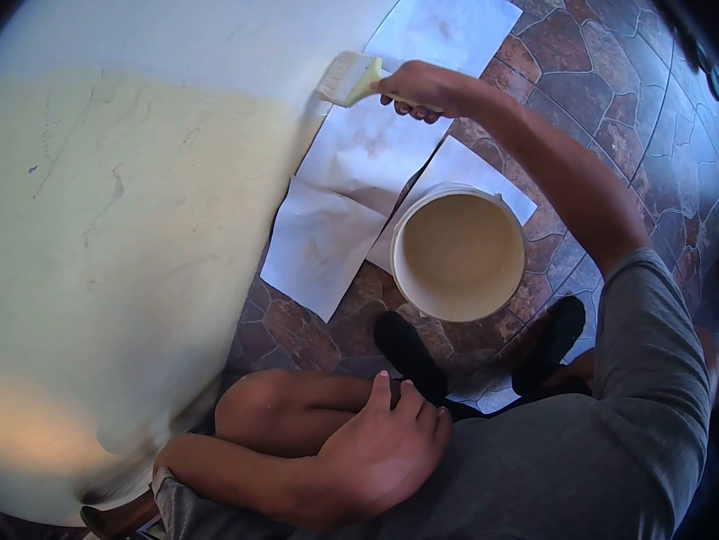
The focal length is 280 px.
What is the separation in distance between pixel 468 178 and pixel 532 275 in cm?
23.3

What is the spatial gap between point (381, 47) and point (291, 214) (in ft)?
1.307

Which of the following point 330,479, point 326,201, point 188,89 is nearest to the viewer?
point 330,479

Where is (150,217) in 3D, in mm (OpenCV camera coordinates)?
(-249, -64, 256)

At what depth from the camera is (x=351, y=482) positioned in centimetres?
14.3

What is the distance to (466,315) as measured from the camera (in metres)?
0.365

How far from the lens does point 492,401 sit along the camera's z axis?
611 mm

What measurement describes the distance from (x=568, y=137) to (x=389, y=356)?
1.899 feet

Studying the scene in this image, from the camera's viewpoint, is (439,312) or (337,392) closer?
(337,392)

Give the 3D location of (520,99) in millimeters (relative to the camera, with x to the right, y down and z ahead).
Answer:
(294, -307, 365)

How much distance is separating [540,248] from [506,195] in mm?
126

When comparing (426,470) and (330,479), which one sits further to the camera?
(426,470)

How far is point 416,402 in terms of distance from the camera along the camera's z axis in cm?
21.8

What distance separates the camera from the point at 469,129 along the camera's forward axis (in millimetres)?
426

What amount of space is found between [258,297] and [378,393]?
56.9 cm

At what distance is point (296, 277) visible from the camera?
0.637 metres

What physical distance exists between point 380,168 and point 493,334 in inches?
16.64

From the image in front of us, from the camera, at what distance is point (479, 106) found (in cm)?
23.8

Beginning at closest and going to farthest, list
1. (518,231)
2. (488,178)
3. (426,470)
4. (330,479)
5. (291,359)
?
(330,479)
(426,470)
(518,231)
(488,178)
(291,359)

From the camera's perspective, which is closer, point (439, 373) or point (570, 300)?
point (570, 300)

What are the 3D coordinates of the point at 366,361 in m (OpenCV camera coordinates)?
(0.019, 0.229, 0.671)

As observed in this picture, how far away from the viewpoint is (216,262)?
483mm

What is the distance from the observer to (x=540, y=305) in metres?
0.490
